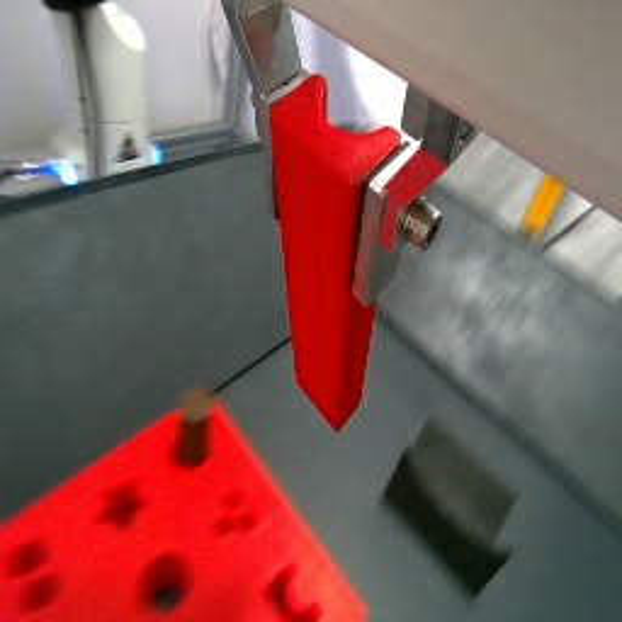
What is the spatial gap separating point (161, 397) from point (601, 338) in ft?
1.983

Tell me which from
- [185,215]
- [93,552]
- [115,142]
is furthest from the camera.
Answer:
[115,142]

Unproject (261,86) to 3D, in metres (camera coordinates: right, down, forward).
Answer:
(-0.014, -0.055, 0.122)

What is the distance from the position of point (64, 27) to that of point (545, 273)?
72.5 cm

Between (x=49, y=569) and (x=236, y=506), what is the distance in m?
0.149

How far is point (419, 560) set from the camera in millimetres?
411

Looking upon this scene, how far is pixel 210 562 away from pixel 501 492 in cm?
34.1

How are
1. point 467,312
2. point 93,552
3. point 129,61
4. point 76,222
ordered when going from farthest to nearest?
point 467,312, point 129,61, point 76,222, point 93,552

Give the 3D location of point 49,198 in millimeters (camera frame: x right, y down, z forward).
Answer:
(-250, -85, 371)

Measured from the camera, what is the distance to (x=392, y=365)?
1.937ft

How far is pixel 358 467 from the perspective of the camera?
464mm

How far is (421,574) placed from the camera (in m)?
0.401

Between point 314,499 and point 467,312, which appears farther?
point 467,312

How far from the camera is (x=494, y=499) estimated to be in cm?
45.0

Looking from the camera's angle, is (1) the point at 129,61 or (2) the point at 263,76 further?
(1) the point at 129,61

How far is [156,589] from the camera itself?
32.3 centimetres

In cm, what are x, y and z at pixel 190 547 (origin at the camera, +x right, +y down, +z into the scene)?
(-9.5, 14.8, 31.8)

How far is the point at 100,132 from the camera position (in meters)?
0.548

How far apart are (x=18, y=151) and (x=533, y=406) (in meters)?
0.942

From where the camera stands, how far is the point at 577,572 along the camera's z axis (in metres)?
0.444

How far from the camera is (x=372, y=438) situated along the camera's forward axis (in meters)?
0.498

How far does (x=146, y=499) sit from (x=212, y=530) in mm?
62

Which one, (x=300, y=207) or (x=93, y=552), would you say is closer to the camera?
(x=300, y=207)
